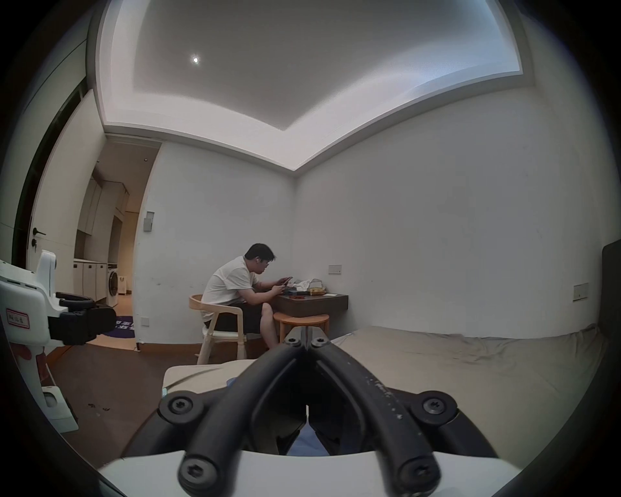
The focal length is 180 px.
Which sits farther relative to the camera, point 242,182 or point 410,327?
point 242,182

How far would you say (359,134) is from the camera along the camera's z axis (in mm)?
1660

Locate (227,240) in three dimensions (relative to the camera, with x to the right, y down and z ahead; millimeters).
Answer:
(-940, -95, 1936)

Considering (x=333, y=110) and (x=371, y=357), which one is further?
(x=333, y=110)

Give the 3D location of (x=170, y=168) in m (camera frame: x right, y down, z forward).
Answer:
(-1.588, -0.912, 1.565)

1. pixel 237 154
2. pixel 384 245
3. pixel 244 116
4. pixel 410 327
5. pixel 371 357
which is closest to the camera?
pixel 371 357

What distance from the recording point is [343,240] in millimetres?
1815

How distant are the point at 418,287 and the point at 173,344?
7.654 ft

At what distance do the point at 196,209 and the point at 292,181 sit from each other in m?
1.46

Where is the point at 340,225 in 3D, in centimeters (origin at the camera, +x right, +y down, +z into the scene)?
(30.6, -24.0, 186.7)

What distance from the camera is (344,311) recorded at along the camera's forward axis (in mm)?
1702

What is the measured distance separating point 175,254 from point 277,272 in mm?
1241

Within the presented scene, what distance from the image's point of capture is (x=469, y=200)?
92.8 cm

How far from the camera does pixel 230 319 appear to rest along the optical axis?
4.022ft

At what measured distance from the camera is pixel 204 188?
1.82 meters

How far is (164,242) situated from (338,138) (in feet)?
7.17

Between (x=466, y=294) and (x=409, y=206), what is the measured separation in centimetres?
78.9

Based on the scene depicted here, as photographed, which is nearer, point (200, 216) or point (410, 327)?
point (410, 327)

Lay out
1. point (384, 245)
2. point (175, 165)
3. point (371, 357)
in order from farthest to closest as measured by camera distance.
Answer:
point (175, 165) → point (384, 245) → point (371, 357)

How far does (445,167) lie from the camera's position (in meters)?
1.07

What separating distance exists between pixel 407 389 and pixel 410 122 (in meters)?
1.97

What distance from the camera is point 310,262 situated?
2.17 metres

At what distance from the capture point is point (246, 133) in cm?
200.3
